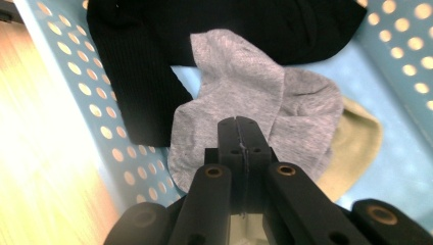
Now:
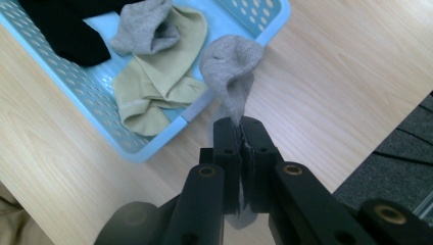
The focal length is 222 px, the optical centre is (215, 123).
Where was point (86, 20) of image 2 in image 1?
[175, 69]
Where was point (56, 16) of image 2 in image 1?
[138, 60]
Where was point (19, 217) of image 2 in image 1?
out of view
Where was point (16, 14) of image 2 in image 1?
[84, 59]
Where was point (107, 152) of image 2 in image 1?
out of view
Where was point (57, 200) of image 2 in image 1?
out of view
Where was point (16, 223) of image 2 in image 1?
out of view
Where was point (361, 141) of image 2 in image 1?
out of view
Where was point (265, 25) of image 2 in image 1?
out of view
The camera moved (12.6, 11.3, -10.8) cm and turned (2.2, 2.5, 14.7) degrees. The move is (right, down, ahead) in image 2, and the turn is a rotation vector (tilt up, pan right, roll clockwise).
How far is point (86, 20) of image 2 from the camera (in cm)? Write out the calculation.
Same point in image 1: (175, 69)
Lens distortion: small
Without the rotation = (175, 69) rotated by (-2.2, -2.5, -14.7) degrees = (154, 90)
Disparity in y = 90 - 20 = 70 px
Pixels from centre = 90 - 123 = -33 px
Depth = (focal length * move down - pixels from centre * move ahead) / disparity = (222 * 11.3 - (-33) * (-10.8)) / 70 = (2508.6 - 356.4) / 70 = 2152.2 / 70 = 30.7 cm
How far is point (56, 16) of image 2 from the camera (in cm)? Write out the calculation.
Same point in image 1: (138, 60)
Lens distortion: small
Without the rotation = (138, 60) rotated by (-2.2, -2.5, -14.7) degrees = (115, 91)
Disparity in y = 91 - 16 = 75 px
Pixels from centre = 91 - 123 = -32 px
Depth = (focal length * move down - pixels from centre * move ahead) / disparity = (222 * 11.3 - (-32) * (-10.8)) / 75 = (2508.6 - 345.6) / 75 = 2163 / 75 = 28.8 cm
